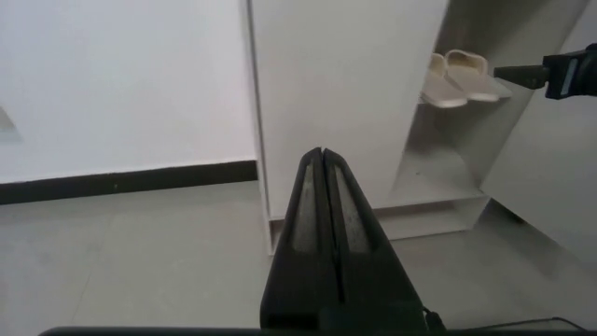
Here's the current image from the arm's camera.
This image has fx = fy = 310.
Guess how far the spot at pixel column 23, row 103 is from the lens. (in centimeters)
About 54.8 cm.
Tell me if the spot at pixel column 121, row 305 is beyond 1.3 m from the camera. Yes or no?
No.
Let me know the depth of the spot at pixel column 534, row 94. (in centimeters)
About 43.7 cm.
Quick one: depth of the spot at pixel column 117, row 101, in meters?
About 0.573 m.
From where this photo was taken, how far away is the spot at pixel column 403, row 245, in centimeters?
About 63.4 cm.
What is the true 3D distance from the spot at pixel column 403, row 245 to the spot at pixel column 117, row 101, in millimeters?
About 639 mm.
